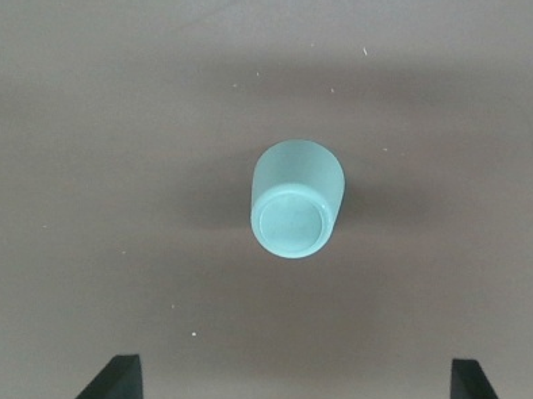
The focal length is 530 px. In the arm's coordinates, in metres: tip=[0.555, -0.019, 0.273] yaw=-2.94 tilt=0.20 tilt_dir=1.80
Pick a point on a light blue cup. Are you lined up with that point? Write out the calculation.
Light blue cup: at (298, 184)
Spot straight below the gripper: (316, 160)
Offset right in the image ≈ -0.012 m
Offset up in the image ≈ -0.005 m
Image right, in the arm's axes = (cos(yaw), sin(yaw)) = (cos(-2.94), sin(-2.94)) = (-0.980, -0.200)
Image up, in the arm's axes = (-sin(yaw), cos(yaw)) = (0.200, -0.980)
Move = offset right × image right + offset up × image up = -0.012 × (-0.980, -0.200) + (-0.005) × (0.200, -0.980) = (0.011, 0.007) m
Goal = tip + move = (0.555, -0.019) + (0.011, 0.007) = (0.566, -0.012) m
Distance to move = √(0.011² + 0.007²) = 0.013 m
Lined up (within 0.02 m)? 0.013 < 0.02, so yes
